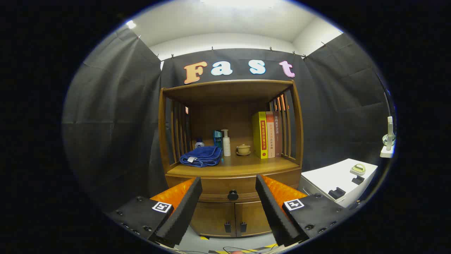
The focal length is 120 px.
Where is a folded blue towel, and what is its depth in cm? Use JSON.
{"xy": [201, 156], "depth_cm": 52.7}
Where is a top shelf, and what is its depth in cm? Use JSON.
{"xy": [229, 86], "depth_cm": 45.4}
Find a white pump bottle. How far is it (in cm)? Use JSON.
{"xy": [226, 143], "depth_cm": 72.8}
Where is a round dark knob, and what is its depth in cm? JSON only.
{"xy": [233, 194], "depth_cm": 34.7}
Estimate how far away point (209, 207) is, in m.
0.375
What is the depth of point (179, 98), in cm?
54.7
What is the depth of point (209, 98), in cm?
60.8
